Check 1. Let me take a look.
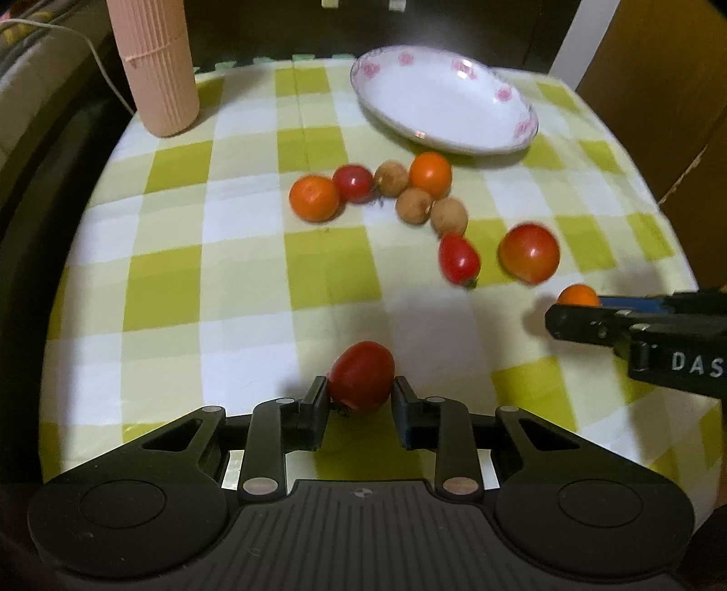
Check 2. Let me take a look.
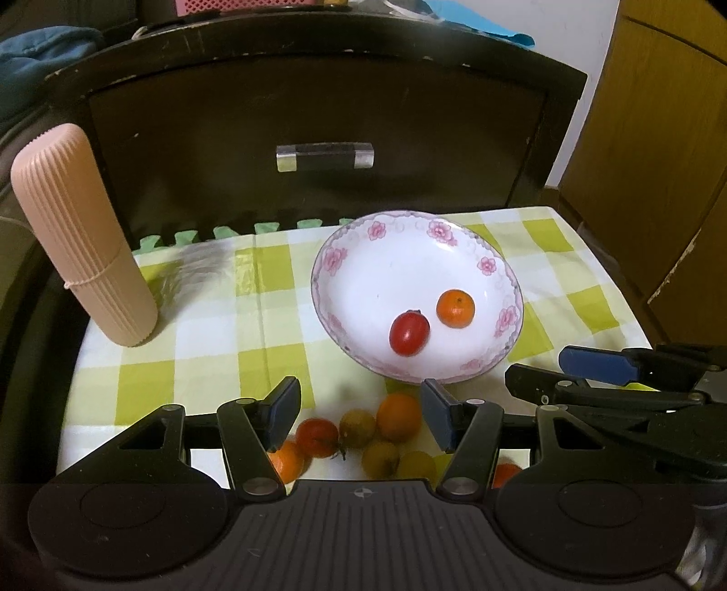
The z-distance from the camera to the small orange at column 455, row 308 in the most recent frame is 268 mm.
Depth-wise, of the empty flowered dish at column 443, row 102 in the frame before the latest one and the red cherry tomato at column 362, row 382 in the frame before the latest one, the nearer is the red cherry tomato.
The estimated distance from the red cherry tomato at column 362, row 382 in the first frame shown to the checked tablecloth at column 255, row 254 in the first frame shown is 113 mm.
